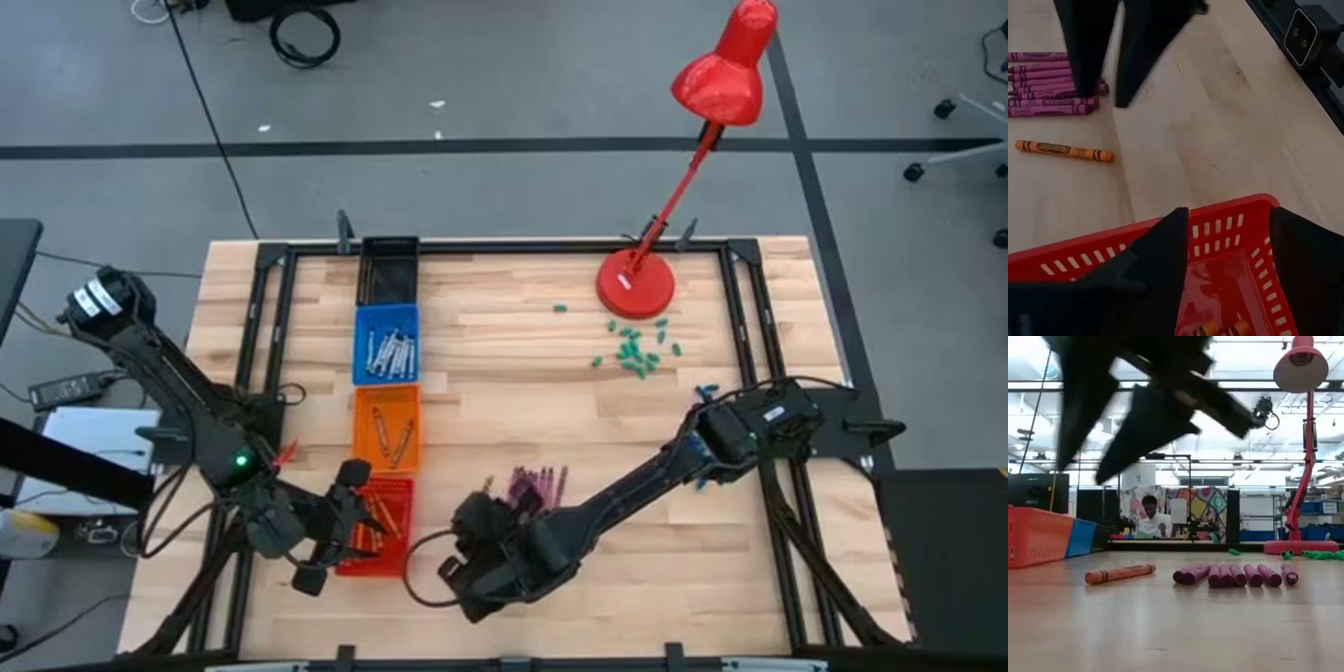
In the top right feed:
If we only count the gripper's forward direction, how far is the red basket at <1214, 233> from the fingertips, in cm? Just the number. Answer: 6.9
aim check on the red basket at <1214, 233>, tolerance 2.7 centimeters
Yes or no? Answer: No.
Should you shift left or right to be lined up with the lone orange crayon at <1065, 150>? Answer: left
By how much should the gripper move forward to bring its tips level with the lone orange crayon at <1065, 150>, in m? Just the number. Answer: 0.148
